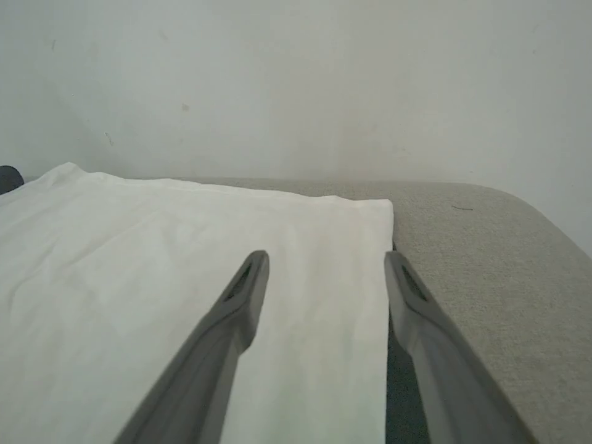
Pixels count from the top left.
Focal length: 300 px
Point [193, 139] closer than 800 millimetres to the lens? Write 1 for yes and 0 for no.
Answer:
1
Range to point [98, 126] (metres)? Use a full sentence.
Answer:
Point [98, 126] is at a depth of 0.456 metres.
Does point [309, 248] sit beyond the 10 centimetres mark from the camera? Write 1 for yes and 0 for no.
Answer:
1
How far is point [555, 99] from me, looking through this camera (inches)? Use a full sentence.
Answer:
The distance between the lens and point [555, 99] is 15.0 inches.
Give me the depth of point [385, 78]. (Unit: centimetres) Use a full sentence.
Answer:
The distance between the lens and point [385, 78] is 38.6 centimetres.
